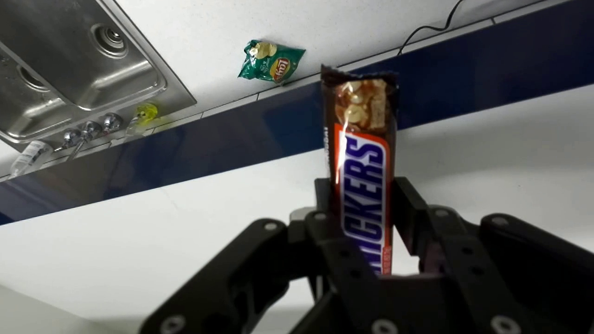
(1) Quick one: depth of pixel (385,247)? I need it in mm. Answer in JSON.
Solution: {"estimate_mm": 156}
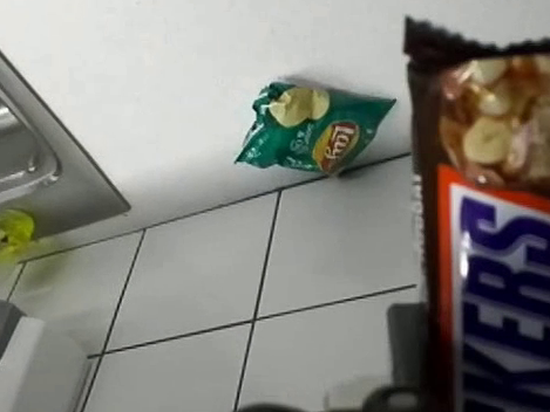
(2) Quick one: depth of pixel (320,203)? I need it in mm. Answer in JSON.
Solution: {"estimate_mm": 1003}
